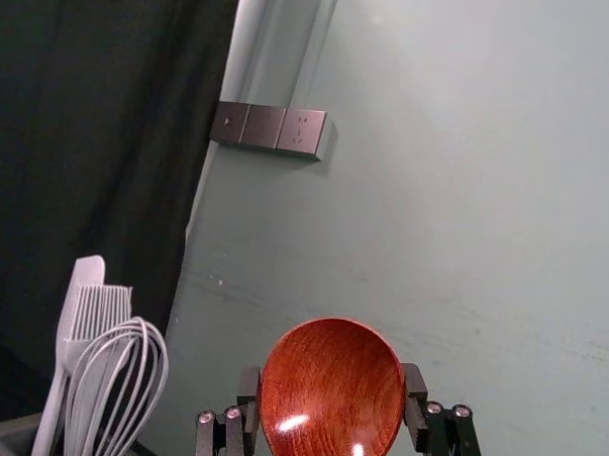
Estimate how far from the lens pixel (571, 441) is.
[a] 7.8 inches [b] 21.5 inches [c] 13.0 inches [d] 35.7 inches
[b] 21.5 inches
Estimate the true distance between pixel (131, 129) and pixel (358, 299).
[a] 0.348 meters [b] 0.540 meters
[b] 0.540 meters
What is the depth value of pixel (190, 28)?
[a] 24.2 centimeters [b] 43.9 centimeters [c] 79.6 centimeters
[c] 79.6 centimeters
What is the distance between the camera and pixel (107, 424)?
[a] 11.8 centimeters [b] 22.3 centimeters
[b] 22.3 centimeters
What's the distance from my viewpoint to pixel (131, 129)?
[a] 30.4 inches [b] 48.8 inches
[a] 30.4 inches
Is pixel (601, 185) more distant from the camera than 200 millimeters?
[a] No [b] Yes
[b] Yes
